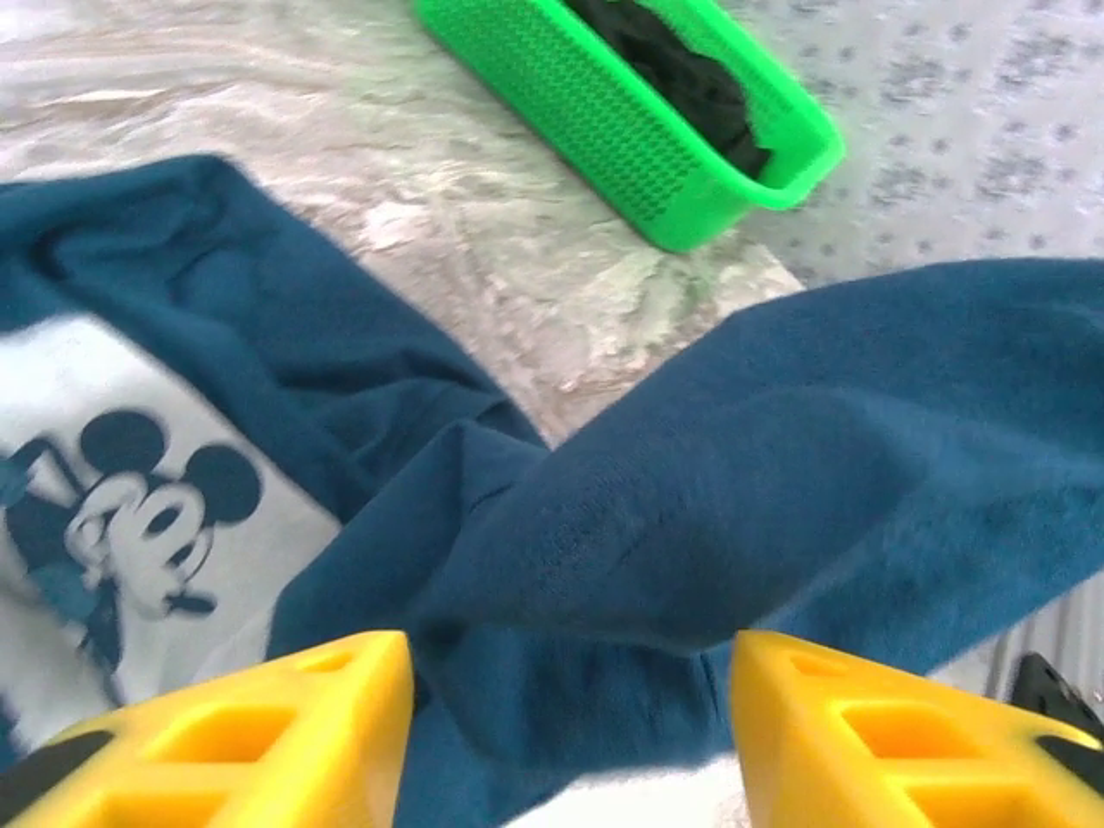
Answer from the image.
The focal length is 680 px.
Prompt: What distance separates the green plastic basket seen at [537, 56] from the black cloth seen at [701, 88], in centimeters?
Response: about 12.1 cm

